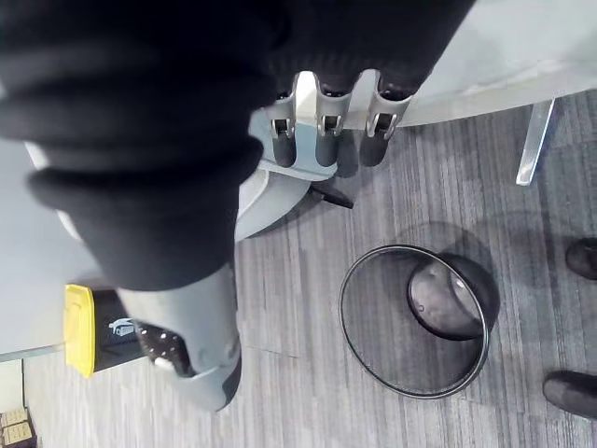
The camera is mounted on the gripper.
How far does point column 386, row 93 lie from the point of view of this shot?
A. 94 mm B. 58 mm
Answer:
A
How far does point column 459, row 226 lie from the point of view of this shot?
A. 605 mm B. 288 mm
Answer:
A
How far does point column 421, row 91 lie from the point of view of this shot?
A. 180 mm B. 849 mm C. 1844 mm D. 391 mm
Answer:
A
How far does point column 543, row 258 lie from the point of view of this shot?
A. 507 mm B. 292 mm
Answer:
A
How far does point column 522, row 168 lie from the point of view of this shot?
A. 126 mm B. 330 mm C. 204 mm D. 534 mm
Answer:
D
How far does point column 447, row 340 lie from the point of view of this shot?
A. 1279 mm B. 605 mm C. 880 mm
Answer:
B
